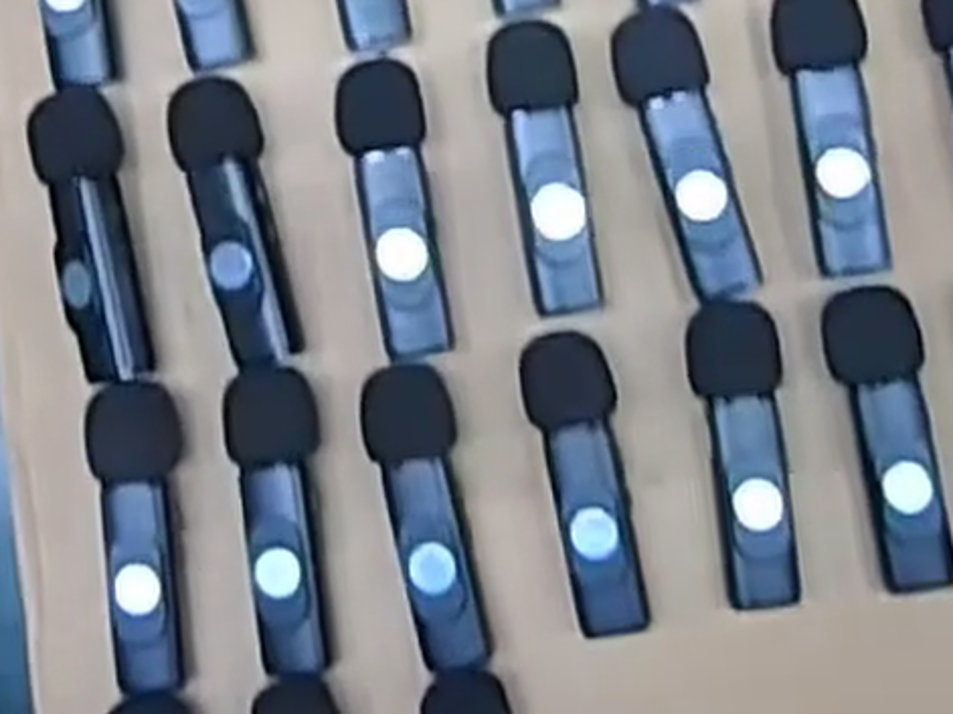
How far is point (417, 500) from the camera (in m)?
0.332
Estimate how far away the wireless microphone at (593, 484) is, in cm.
33.7
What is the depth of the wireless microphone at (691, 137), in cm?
34.1
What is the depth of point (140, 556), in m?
0.334
